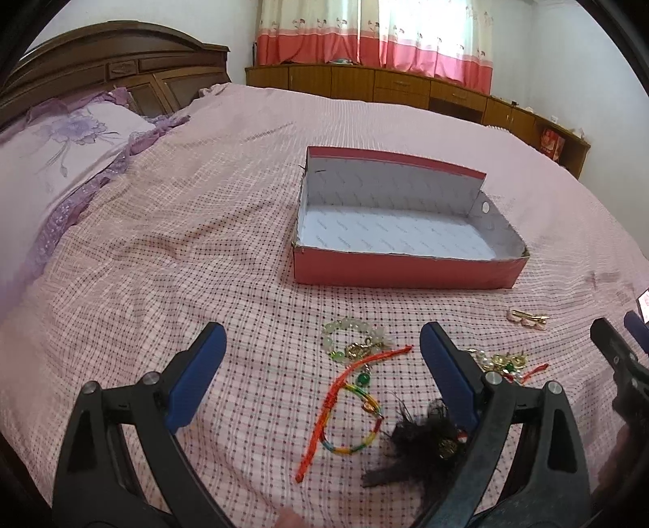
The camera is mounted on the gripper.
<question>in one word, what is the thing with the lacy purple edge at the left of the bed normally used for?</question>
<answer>sleeping</answer>
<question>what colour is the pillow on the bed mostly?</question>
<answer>the pillow is mostly white with purple trim.</answer>
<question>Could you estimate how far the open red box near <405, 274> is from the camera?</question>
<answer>Its depth is about 8.8 inches.</answer>
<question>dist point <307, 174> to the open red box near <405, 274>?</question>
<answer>Estimated: 7.5 inches.</answer>
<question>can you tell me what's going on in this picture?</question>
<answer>a gripper is reaching over a bed with a checked pink cover, where an open box, some bracelets and a fluffy black item are laid out.</answer>
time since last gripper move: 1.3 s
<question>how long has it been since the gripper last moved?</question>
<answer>it's been 1.3 s since the gripper last moved.</answer>
